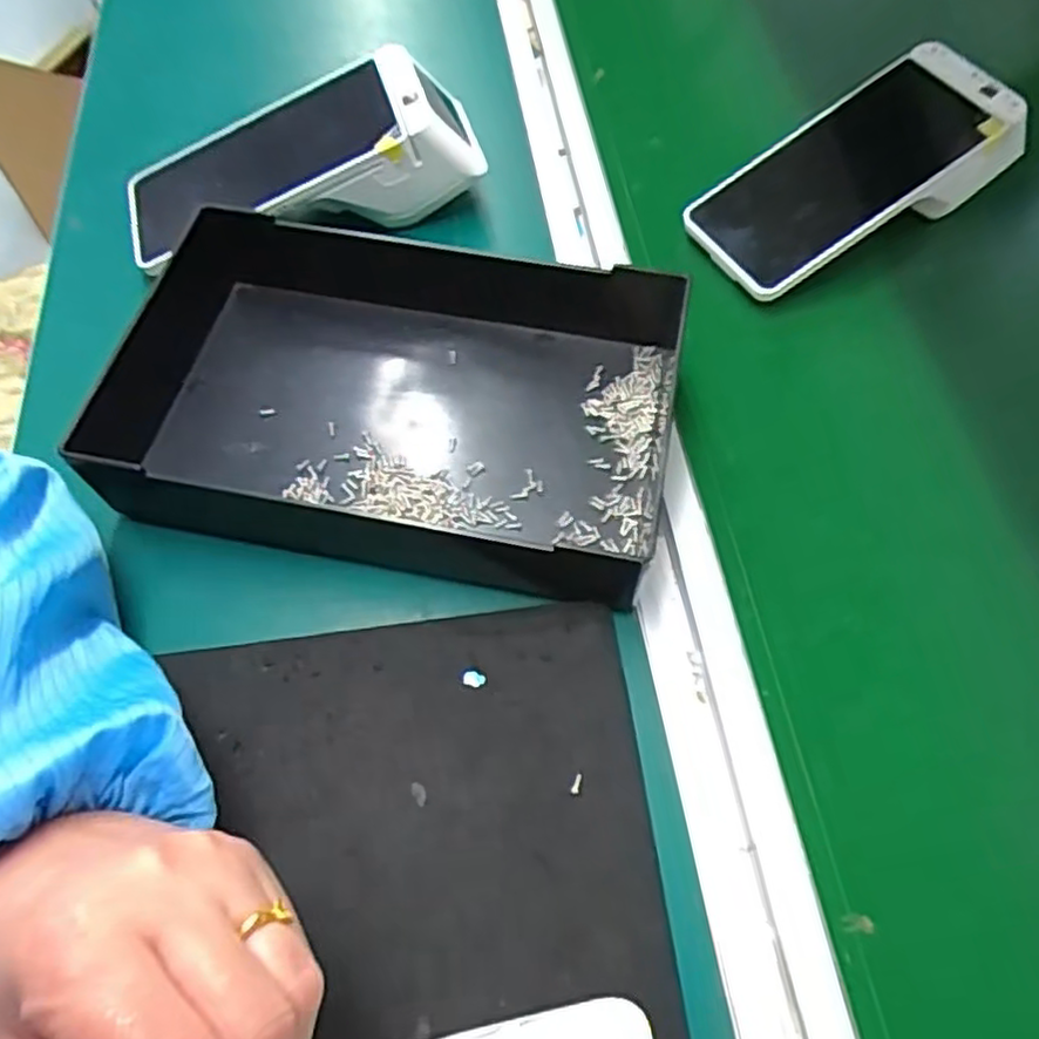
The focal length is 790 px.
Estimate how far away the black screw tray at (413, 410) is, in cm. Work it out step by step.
Edges: (111, 359), (667, 453)
Actual size ≈ 27.9 cm
Size in pixels = √((667 − 111)² + (453 − 359)²) = 564 px
Distance = focal length × actual size / size in pixels = 790 × 27.9 / 564 = 39.1 cm
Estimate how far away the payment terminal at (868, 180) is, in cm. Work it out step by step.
Edges: (727, 275), (1002, 82)
Actual size ≈ 20.3 cm
Size in pixels = √((1002 − 727)² + (275 − 82)²) = 336 px
Distance = focal length × actual size / size in pixels = 790 × 20.3 / 336 = 47.7 cm
